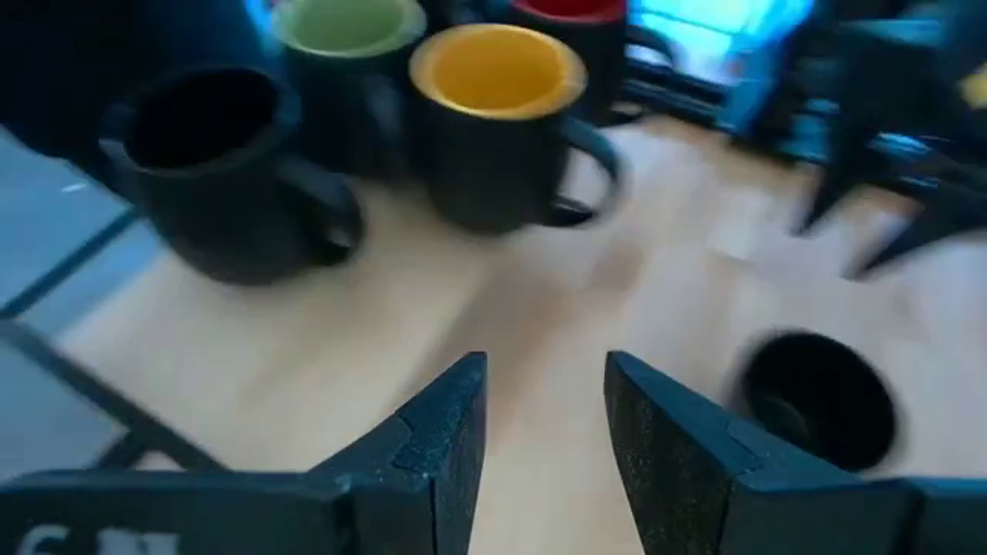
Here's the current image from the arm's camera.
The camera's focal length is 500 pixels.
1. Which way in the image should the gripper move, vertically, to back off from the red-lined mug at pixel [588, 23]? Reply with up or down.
down
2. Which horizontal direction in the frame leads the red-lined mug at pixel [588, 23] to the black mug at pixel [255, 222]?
left
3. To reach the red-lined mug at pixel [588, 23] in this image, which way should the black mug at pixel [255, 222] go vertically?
up
